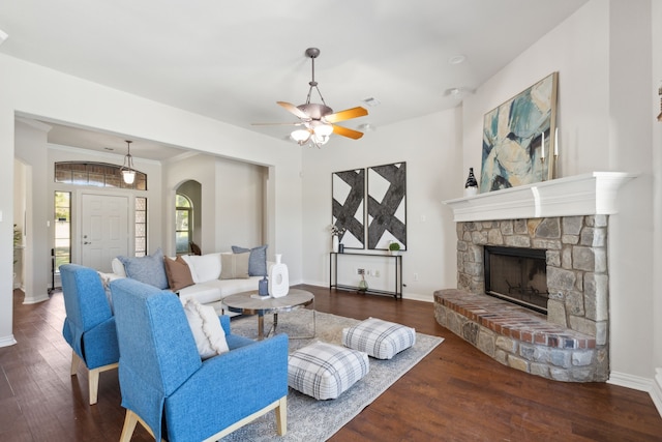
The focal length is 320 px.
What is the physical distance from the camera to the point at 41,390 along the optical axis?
2365 mm

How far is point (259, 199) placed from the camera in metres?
7.17

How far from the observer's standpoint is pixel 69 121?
3633 mm

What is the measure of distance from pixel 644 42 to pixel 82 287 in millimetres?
4270

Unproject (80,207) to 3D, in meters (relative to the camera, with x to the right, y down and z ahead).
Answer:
(-5.21, -0.28, 6.70)

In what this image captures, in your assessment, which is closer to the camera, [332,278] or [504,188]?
[504,188]

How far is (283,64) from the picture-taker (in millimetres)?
3457

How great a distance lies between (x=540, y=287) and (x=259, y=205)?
18.1 ft

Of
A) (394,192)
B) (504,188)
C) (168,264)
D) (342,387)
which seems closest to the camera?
(342,387)

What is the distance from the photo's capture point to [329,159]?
6.29 meters

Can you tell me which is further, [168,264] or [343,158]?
[343,158]

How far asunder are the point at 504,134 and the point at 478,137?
626 mm

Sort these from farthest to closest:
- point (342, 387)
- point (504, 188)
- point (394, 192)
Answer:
point (394, 192), point (504, 188), point (342, 387)

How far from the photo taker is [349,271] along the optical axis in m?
5.96

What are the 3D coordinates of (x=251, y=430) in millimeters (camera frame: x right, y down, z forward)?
(-467, 1233, 1900)

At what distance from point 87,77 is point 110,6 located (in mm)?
1541

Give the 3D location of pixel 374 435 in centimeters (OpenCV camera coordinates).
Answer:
(25, 123, 186)

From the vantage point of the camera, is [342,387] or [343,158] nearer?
[342,387]

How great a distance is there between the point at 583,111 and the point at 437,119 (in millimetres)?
2464

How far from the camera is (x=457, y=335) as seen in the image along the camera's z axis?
345 centimetres

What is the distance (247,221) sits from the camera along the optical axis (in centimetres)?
698

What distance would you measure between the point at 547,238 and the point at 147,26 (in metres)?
3.97

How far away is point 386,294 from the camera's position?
5434mm
